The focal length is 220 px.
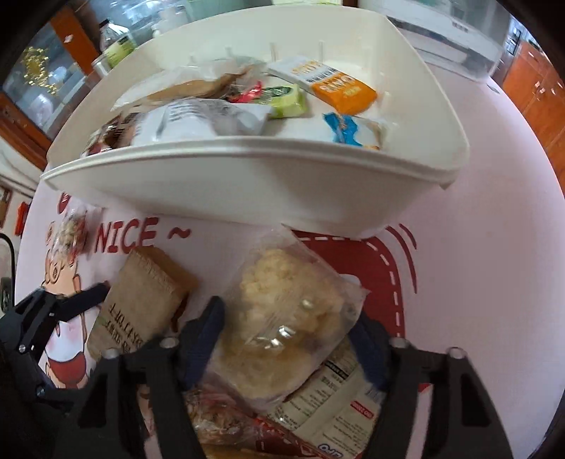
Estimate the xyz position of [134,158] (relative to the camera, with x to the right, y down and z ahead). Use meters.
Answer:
(-0.059, -0.034, 0.066)

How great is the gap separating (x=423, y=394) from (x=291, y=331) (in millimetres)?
111

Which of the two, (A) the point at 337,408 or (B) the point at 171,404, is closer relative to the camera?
(B) the point at 171,404

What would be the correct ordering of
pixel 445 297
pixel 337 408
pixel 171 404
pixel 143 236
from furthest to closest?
pixel 143 236, pixel 445 297, pixel 337 408, pixel 171 404

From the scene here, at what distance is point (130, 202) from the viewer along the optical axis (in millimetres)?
134

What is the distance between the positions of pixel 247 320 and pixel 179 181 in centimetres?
7.2

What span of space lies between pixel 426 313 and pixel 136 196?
8.05 inches

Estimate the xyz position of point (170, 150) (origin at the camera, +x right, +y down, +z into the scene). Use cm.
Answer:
(-3.9, -3.2, 6.2)

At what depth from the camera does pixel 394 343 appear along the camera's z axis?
0.243 feet

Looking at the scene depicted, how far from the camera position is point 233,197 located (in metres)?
0.10

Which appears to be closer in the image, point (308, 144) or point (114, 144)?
point (308, 144)

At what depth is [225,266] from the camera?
5.39 inches

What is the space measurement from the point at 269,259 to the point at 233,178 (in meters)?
0.04

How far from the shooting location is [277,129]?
16.3 centimetres

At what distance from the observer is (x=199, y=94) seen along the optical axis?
5.68 inches

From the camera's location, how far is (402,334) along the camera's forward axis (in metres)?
0.11

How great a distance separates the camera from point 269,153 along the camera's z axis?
57 millimetres

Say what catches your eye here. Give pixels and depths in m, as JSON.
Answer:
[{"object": "bin", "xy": [247, 180], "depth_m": 0.078}, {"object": "red-wrapped snack", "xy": [226, 420], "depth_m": 0.081}, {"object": "cracker packet", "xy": [141, 304], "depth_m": 0.121}, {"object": "puffed rice bag", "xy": [283, 318], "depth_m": 0.094}, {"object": "white labelled packet", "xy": [332, 413], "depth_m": 0.087}]
